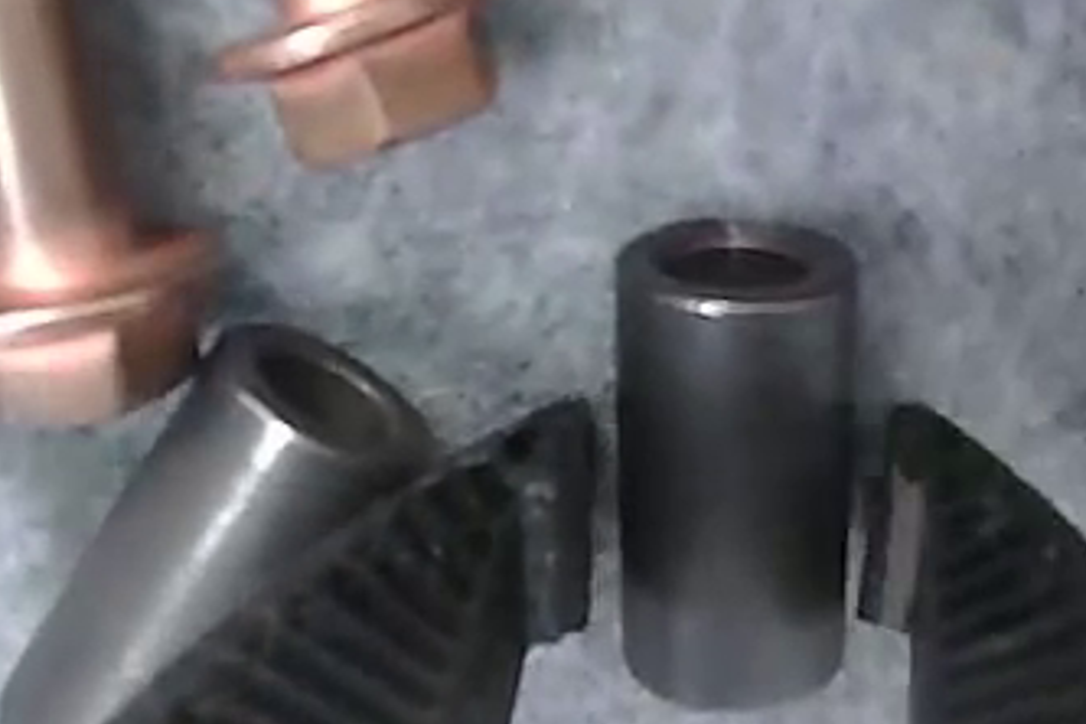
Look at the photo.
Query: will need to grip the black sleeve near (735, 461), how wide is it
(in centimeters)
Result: To fit around the black sleeve near (735, 461), the fingers should spread 1.8 cm.
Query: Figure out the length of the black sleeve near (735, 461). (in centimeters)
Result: The object referred to as the black sleeve near (735, 461) is roughly 3.8 cm long.
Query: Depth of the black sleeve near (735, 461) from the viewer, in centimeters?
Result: Seen from the camera, the black sleeve near (735, 461) lies at a depth of 10.9 cm.
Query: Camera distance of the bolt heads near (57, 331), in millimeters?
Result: The distance between the lens and the bolt heads near (57, 331) is 104 mm.
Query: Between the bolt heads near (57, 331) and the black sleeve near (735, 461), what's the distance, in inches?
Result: A string stretched from the bolt heads near (57, 331) to the black sleeve near (735, 461) would measure 1.9 in.
